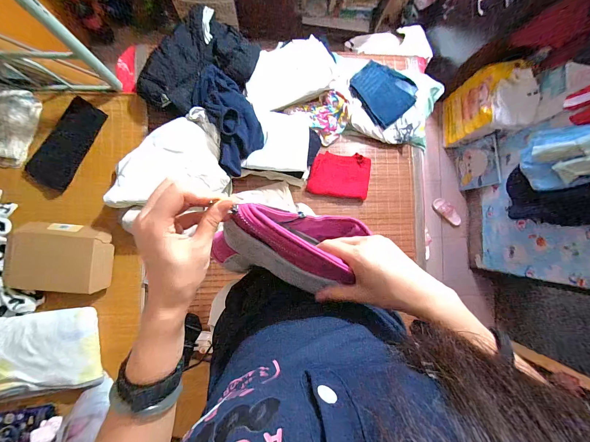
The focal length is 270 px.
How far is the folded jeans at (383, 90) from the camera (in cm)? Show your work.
Endpoints: (362, 67), (403, 115)
Real size ≈ 30.0 cm
Size in the image = √((403 − 362)² + (115 − 67)²) = 63 px
Depth = focal length × real size ÷ size in the image = 270 × 30.0 ÷ 63 = 128.6 cm
